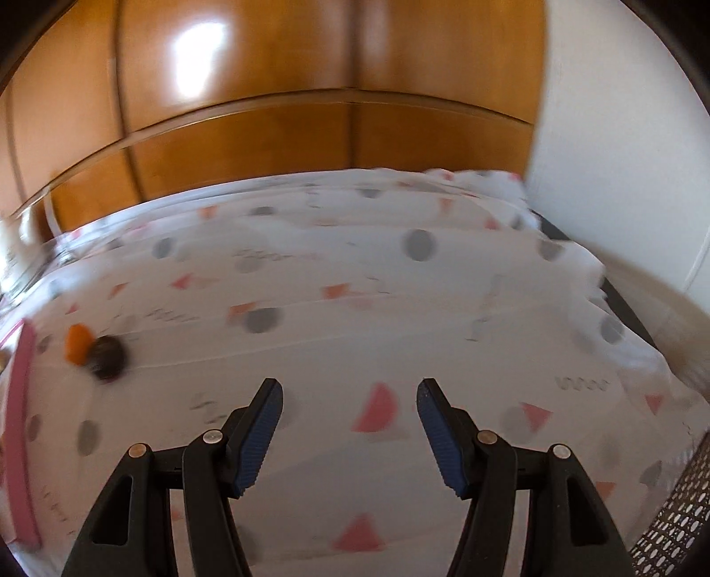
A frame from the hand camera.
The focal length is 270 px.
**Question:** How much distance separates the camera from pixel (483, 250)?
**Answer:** 9.1in.

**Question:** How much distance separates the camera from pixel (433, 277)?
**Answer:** 9.7in.

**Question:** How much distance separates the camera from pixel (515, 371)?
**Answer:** 7.1in.

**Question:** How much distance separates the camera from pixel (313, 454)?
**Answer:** 5.6in.

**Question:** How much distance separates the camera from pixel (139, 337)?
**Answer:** 7.8in.

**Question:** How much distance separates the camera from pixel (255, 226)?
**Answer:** 11.8in.

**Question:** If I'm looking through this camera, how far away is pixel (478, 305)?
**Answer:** 8.8in.

